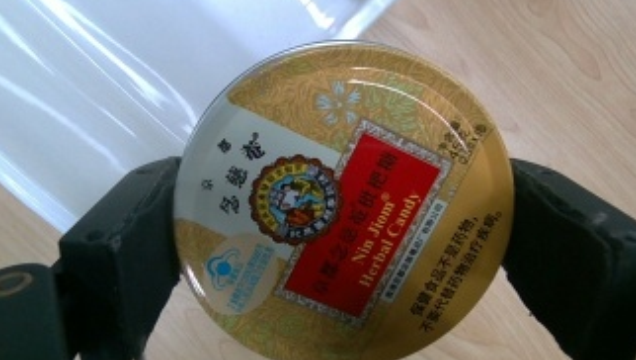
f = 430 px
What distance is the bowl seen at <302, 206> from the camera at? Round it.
This image doesn't seem to have a bowl in it.
Camera-to-point <222, 226> range? Round it.
About 7 cm from the camera.
Point <635, 325> — depth? Round it.
It's about 7 cm away.
For point <160, 99> and the round candy tin seen at <342, 210>, whose distance to the camera is larger?
Probably point <160, 99>.
